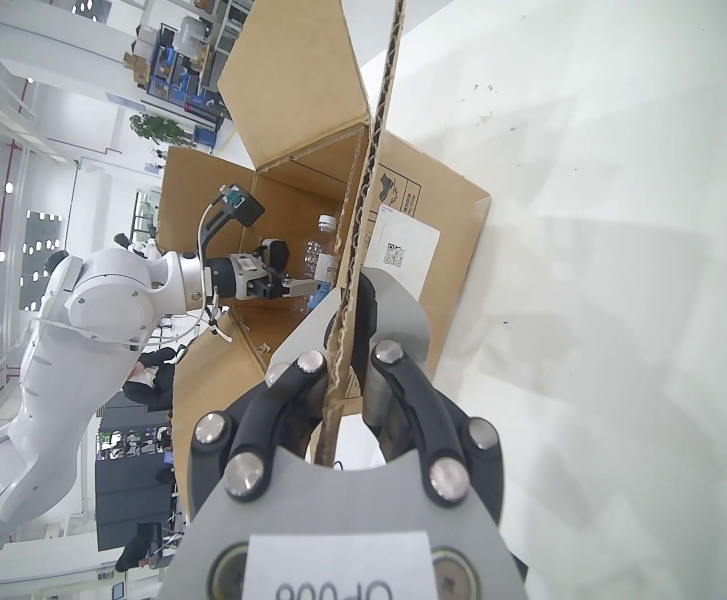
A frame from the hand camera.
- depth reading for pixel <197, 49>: 3936mm
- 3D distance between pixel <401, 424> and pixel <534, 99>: 320mm
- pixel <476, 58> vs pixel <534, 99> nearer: pixel <534, 99>
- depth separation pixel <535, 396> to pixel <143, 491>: 4050mm
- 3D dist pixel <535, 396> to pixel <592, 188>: 173mm
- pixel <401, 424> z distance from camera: 74mm
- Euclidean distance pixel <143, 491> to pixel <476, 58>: 6589mm
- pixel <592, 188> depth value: 202mm
